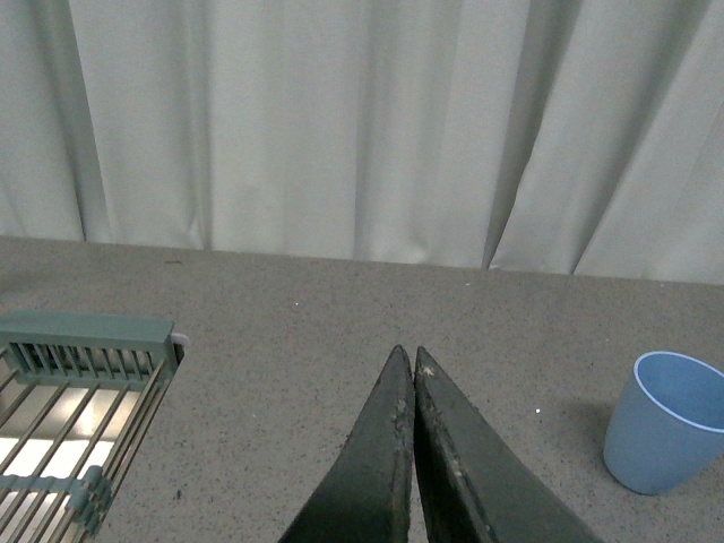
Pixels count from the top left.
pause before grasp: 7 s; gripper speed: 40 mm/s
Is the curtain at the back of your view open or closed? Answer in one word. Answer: Closed
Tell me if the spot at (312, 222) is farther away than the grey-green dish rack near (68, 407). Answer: yes
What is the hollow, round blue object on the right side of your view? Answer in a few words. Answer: A blue cup
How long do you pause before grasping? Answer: 7 seconds
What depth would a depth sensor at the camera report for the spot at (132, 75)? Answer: approximately 549 millimetres
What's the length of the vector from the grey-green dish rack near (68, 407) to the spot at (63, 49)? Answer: approximately 434 millimetres
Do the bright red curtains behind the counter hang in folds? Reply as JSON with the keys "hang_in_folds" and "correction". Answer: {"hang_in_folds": true, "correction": "The curtains are pale grey, not bright red."}
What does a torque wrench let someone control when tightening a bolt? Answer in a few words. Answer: How much torque is applied
